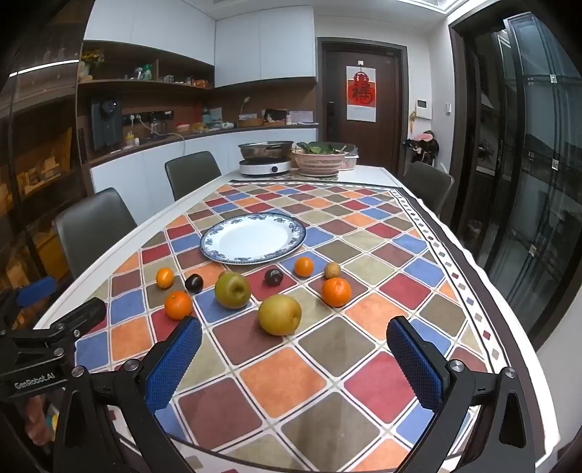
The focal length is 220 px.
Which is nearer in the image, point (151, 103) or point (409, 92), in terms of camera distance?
point (151, 103)

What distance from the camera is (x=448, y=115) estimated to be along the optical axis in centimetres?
139.0

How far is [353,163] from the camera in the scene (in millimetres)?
1079

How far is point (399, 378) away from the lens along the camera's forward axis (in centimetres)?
19.0

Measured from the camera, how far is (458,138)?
52.20 inches

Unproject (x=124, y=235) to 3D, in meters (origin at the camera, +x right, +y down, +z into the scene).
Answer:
(-0.740, -0.068, 0.770)

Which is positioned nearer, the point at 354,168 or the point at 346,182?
the point at 346,182

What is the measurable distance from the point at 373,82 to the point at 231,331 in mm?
2667

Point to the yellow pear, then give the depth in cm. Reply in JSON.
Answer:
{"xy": [279, 314], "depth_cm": 23.3}

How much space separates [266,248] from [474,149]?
6.558ft

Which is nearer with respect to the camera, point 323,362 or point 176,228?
point 323,362

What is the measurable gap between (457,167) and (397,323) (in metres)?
2.053

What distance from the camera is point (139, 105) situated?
115.9 cm

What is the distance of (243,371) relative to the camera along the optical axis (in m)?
0.208

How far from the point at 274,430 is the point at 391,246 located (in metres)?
0.382

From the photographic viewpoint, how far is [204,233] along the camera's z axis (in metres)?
0.457

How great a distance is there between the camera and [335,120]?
214.0cm

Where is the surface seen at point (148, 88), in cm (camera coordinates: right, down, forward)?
(-112.9, -126.3, 111.4)
